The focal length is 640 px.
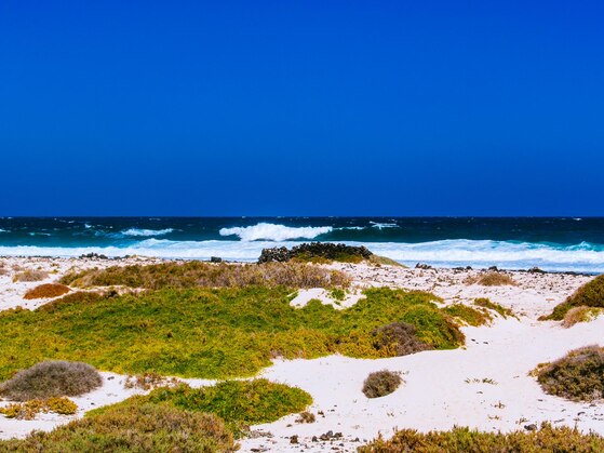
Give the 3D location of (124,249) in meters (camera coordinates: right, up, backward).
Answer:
(-17.90, -2.30, -65.11)

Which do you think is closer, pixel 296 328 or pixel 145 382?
pixel 145 382

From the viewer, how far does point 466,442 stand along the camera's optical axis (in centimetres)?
711

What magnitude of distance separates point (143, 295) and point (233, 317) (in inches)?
145

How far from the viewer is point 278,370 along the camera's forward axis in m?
13.2

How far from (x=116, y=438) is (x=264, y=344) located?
24.7 feet

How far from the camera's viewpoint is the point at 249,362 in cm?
1314

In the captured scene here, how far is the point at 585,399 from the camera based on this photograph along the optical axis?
34.3 ft

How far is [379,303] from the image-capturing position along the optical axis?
1906cm

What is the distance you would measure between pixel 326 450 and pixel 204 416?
1.70m

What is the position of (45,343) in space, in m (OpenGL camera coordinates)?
(-5.83, -2.66, -14.69)

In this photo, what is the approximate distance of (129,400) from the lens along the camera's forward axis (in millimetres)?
10570

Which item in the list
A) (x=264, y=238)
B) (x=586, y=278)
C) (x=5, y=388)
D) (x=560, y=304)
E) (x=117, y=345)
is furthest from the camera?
(x=264, y=238)

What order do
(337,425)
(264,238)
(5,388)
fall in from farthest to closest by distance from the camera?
(264,238) → (5,388) → (337,425)

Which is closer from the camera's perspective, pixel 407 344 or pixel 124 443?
pixel 124 443

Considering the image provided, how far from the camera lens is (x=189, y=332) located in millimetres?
15819

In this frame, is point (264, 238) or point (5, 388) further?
point (264, 238)

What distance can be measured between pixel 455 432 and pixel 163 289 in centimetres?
1488

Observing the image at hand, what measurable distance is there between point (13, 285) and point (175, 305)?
32.9ft

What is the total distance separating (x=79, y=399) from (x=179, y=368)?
7.17ft

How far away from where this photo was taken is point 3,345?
1465 centimetres

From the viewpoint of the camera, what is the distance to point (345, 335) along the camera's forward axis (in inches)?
615

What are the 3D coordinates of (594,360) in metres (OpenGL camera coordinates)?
(5.00, -2.29, -10.99)
